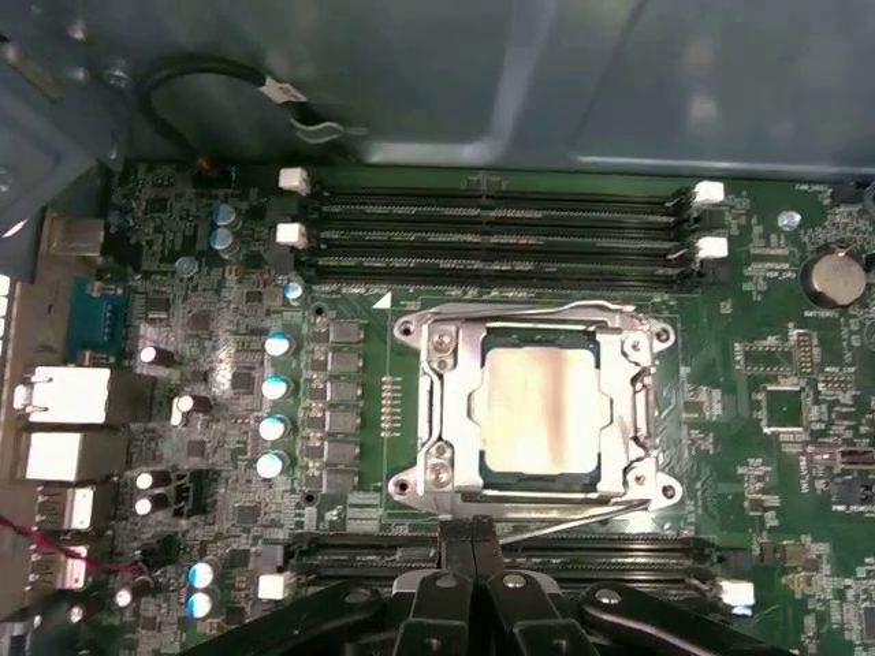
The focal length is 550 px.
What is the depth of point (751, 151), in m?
0.192
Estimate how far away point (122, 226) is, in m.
0.195
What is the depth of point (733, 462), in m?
0.194
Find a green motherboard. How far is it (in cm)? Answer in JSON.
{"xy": [763, 386], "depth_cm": 19.8}
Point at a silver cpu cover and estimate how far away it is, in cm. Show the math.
Pixel: (539, 406)
Opposite edges: (418, 413), (655, 408)
Apparent size = √((655 − 418)² + (413 − 408)²) = 237 px
True size ≈ 8.3 cm
Distance from the camera = focal length × true size / apparent size = 550 × 8.3 / 237 = 19.3 cm
